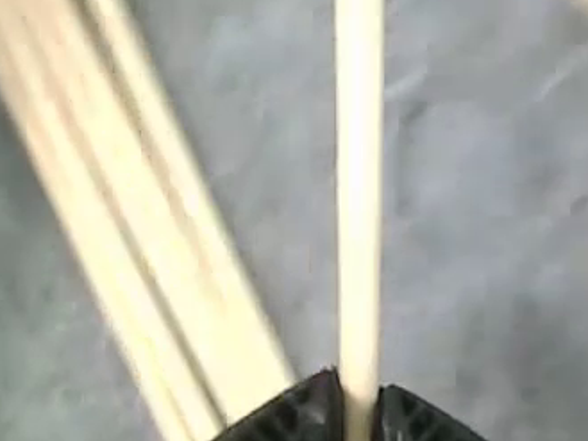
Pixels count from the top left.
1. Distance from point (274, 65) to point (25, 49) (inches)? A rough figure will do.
It comes to 2in.
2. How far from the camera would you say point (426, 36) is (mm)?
About 195mm.
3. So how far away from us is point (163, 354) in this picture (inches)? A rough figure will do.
It's about 8in away.
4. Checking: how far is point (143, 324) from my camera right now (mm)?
200mm or so.
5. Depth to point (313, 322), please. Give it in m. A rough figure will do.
Depth: 0.20m.
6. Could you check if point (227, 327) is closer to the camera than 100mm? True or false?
False.
